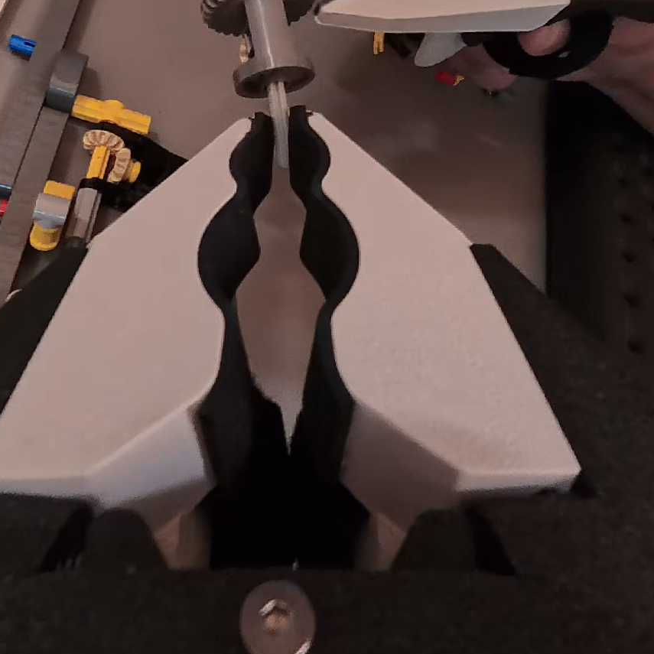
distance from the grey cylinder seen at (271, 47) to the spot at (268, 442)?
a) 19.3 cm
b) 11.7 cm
b)
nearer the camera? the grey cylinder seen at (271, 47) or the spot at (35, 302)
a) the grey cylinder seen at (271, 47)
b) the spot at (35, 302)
b)
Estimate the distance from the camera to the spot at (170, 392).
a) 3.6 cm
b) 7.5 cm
b)
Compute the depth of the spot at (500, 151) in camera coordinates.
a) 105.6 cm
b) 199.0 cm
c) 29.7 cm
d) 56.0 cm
c)
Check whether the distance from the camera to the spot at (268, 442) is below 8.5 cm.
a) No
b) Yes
a)
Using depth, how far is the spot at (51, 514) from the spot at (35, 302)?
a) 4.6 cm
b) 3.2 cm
b)
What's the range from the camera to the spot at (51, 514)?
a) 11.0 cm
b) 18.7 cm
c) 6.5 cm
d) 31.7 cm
c)
